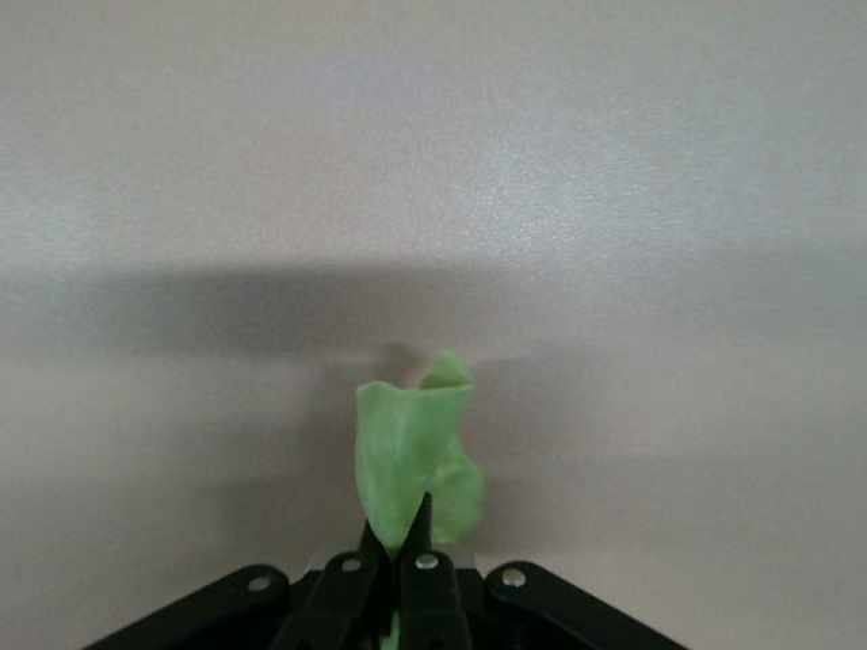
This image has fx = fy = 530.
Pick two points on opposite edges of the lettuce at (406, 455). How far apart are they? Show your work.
Real span ≈ 3.4 cm
Opposite edges: (355, 461), (463, 449)
Span in pixels = √((463 - 355)² + (461 - 449)²) = 109 px
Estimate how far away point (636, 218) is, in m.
0.168
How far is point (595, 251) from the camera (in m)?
0.170
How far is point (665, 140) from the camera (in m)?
0.165
